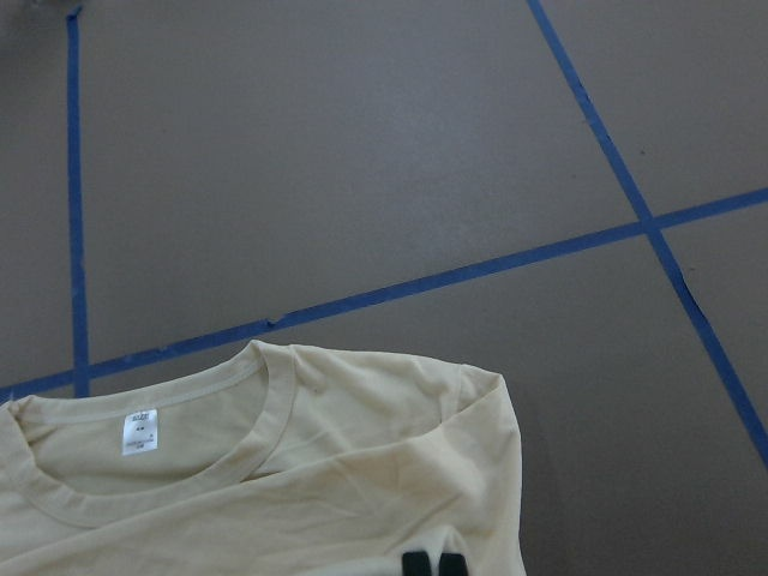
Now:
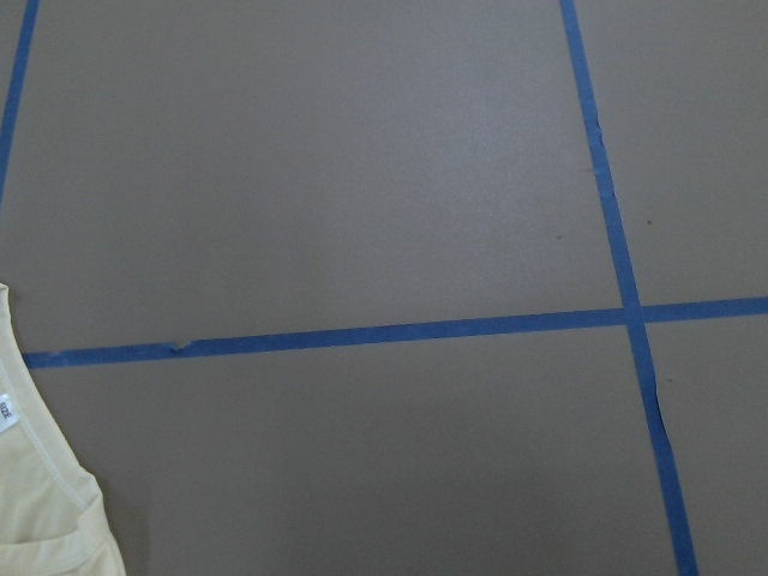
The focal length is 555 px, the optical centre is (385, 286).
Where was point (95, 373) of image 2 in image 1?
[204, 357]
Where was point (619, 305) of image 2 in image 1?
[636, 219]
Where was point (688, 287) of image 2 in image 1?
[686, 196]
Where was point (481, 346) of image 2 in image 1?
[532, 272]
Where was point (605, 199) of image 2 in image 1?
[602, 142]
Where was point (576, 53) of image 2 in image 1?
[549, 36]
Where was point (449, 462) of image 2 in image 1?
[529, 368]
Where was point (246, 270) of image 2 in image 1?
[317, 250]
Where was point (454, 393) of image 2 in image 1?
[518, 313]
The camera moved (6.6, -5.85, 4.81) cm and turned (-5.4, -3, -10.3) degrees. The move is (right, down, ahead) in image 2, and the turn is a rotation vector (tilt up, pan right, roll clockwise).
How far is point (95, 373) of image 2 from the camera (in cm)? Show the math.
Same point in image 1: (204, 357)
Lens distortion: small
Without the rotation = (204, 357) rotated by (5.4, 3, 10.3) degrees = (231, 274)
Shift in x = 231 - 95 = 136 px
Pixels from centre = 231 - 385 = -154 px
Depth = (focal length × move right - pixels from centre × move ahead) / shift = (555 × 6.6 - (-154) × 4.81) / 136 = (3663 - (-740.74)) / 136 = 4403.74 / 136 = 32.4 cm
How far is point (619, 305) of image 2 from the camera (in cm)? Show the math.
Same point in image 1: (636, 219)
Lens distortion: small
Without the rotation = (636, 219) rotated by (5.4, 3, 10.3) degrees = (688, 214)
Shift in y = 214 - 305 = -91 px
Pixels from centre = 214 - 286 = -72 px
Depth = (focal length × move down - pixels from centre × move ahead) / shift = (555 × (-5.85) - (-72) × 4.81) / (-91) = (-3246.75 - (-346.32)) / (-91) = -2900.43 / (-91) = 31.9 cm
